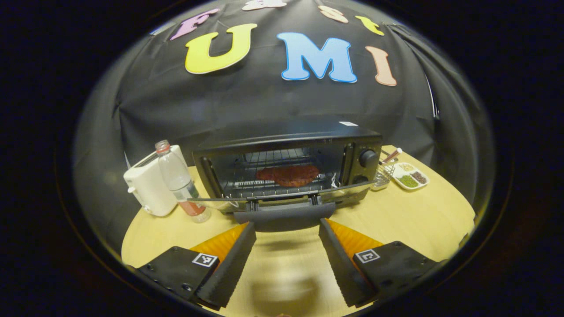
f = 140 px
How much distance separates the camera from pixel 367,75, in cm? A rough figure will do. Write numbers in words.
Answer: Forty-seven centimetres
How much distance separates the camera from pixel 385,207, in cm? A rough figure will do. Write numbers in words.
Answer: Twenty-five centimetres
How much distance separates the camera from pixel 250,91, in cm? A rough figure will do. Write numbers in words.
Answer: Forty-nine centimetres
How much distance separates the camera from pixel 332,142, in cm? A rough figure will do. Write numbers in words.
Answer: Twenty-one centimetres
